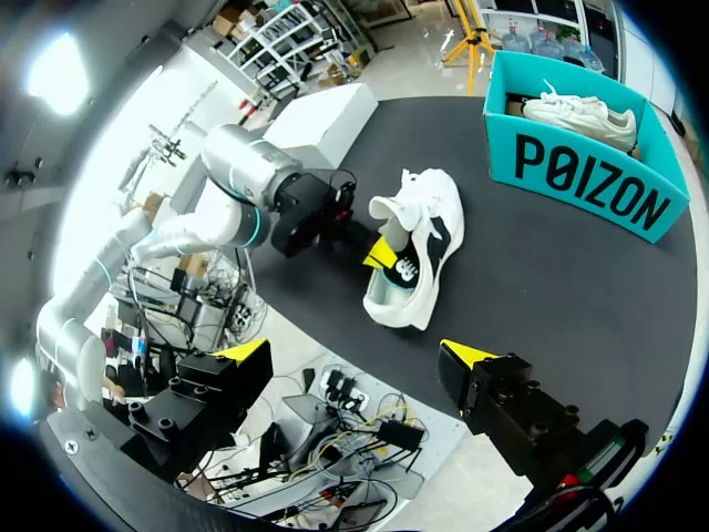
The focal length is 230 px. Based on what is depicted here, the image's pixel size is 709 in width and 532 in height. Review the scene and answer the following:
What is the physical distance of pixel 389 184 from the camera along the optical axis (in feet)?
1.611

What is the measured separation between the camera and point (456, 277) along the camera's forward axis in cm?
35.7

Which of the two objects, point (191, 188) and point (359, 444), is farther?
point (191, 188)

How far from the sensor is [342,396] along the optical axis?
0.983m

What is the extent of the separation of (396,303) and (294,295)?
0.277m

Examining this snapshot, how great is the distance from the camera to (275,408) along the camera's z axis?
1318 mm

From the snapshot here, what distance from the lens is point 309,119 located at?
594 mm

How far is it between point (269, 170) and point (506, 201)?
39.4 cm

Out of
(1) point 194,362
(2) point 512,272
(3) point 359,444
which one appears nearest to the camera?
(1) point 194,362

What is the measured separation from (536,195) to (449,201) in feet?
0.585

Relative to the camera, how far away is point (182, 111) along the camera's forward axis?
244.7cm

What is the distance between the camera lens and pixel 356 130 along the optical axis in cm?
59.7

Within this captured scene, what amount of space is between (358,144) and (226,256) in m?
0.581

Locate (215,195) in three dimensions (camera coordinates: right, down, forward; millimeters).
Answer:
(-245, -115, 344)

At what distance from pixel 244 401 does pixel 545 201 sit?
48.0cm

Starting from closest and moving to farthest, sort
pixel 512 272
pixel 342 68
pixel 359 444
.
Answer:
pixel 512 272 → pixel 359 444 → pixel 342 68

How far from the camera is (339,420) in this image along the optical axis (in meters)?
0.957

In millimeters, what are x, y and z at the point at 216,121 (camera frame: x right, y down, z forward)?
(-2677, -2685, 3308)

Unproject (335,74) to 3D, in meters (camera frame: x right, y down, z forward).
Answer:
(-0.288, -2.519, 2.420)

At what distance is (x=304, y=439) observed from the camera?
80.2cm

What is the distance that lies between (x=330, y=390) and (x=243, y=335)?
1.025 metres
